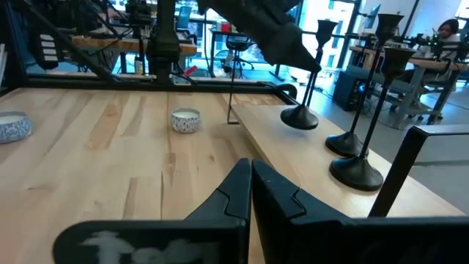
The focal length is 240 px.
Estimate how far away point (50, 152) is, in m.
0.38
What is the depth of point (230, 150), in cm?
44.6
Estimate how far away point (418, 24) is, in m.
3.75
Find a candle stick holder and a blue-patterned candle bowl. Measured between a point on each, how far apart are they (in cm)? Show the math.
Candle stick holder: at (352, 171), depth ≈ 31.9 cm
Blue-patterned candle bowl: at (185, 116), depth ≈ 49.7 cm
Difference across the image ≈ 27.5 cm
Depth difference = 49.7 − 31.9 = 17.8 cm
Total distance = √(difference across the image² + depth difference²) = √(27.5² + 17.8²) = 32.8 cm
